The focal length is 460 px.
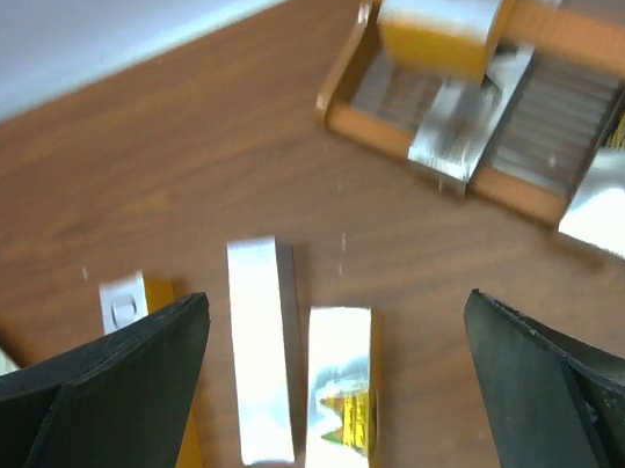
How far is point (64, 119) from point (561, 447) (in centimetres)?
56.0

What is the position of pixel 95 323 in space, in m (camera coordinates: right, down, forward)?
(-0.212, 0.089, 0.456)

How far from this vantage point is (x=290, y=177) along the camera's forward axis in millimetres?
413

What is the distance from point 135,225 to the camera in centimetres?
45.9

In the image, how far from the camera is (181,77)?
47.1 centimetres

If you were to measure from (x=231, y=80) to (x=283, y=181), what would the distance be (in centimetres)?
12.0

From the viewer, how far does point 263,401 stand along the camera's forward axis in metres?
0.348

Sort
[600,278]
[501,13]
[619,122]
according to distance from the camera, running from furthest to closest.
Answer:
[600,278] → [619,122] → [501,13]

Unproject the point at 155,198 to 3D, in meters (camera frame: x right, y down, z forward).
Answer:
(-0.153, -0.034, 0.457)

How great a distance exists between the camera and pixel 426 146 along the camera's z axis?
312mm

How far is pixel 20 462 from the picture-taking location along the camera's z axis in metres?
0.066

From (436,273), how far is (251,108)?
23.2 centimetres

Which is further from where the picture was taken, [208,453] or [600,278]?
[208,453]

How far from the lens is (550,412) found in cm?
8.7

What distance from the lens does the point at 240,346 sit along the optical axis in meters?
0.361

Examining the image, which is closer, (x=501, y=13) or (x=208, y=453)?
(x=501, y=13)

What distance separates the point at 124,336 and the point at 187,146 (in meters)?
0.373
